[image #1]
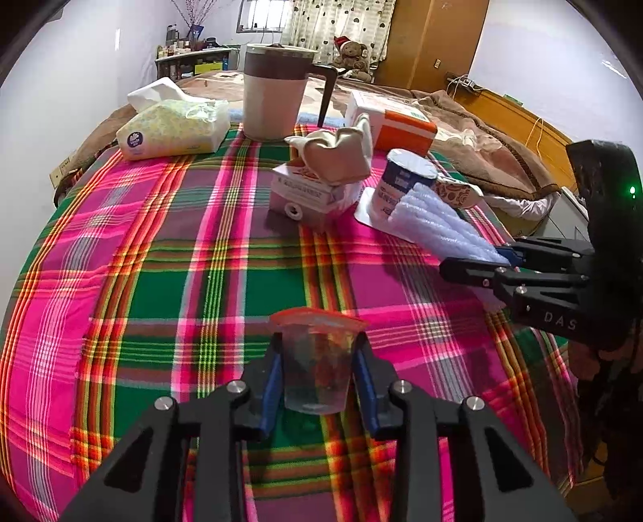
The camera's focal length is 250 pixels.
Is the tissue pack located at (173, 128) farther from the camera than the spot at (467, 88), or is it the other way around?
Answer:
Between the tissue pack located at (173, 128) and the spot at (467, 88), the one lying at greater depth is the spot at (467, 88).
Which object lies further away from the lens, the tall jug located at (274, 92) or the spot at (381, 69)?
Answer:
Between the spot at (381, 69) and the tall jug located at (274, 92), the one that lies farther from the camera is the spot at (381, 69).
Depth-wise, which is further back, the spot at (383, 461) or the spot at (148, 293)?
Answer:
Ranking the spot at (383, 461) and the spot at (148, 293) by depth, the farther comes out as the spot at (148, 293).
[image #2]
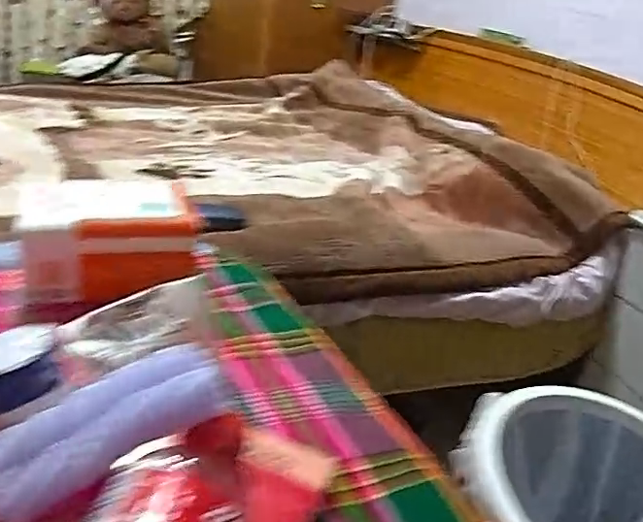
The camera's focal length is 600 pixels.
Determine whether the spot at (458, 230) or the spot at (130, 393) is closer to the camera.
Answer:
In the depth comparison of the spot at (458, 230) and the spot at (130, 393), the closer one is the spot at (130, 393).
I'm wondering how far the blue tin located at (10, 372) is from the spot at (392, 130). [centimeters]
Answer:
From the spot at (392, 130) to the blue tin located at (10, 372) it is 125.4 centimetres.
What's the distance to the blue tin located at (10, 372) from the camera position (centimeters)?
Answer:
The distance between the lens and the blue tin located at (10, 372) is 21.6 centimetres.
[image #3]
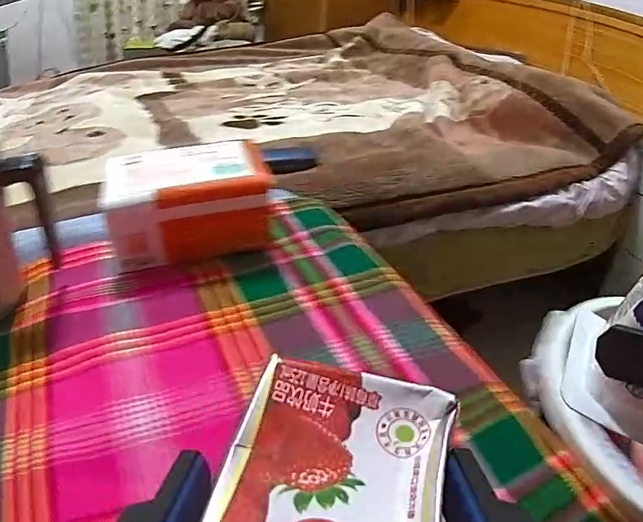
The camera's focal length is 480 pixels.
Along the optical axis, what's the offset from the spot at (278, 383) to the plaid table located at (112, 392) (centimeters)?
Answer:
Relative to the camera, the plaid table located at (112, 392) is deeper than the spot at (278, 383) by 13.7 centimetres.
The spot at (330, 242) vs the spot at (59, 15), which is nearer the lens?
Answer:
Between the spot at (330, 242) and the spot at (59, 15), the lens is nearest to the spot at (330, 242).
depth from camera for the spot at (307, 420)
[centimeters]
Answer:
In this image, the depth of the spot at (307, 420) is roughly 10.8 centimetres.
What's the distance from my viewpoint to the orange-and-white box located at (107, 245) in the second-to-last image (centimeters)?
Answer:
The orange-and-white box located at (107, 245) in the second-to-last image sits 39.4 centimetres from the camera.
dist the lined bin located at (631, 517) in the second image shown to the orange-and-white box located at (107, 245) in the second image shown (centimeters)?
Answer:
In the real scene, the lined bin located at (631, 517) in the second image shown and the orange-and-white box located at (107, 245) in the second image shown are separated by 47.1 centimetres, point to point.
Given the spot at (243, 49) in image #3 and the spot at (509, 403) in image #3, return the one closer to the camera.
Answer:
The spot at (243, 49) in image #3 and the spot at (509, 403) in image #3 differ in depth, and the closer of them is the spot at (509, 403) in image #3.
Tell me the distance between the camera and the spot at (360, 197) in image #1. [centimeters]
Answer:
The estimated depth of the spot at (360, 197) in image #1 from the camera is 22.2 centimetres.
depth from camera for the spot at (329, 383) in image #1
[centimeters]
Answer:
The camera depth at the spot at (329, 383) in image #1 is 10.2 centimetres.
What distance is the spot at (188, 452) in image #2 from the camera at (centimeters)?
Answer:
Along the camera's viewing axis, the spot at (188, 452) in image #2 is 22.0 centimetres out.
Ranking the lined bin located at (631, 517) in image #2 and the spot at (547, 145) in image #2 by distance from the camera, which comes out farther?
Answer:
Measured from the camera, the farther of the lined bin located at (631, 517) in image #2 and the spot at (547, 145) in image #2 is the spot at (547, 145) in image #2.
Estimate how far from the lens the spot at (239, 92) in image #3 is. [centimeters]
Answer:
The spot at (239, 92) in image #3 lies at roughly 118.0 centimetres from the camera.
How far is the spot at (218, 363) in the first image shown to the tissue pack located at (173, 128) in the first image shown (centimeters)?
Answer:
A straight line from the spot at (218, 363) in the first image shown to the tissue pack located at (173, 128) in the first image shown would be 25.3 centimetres long.
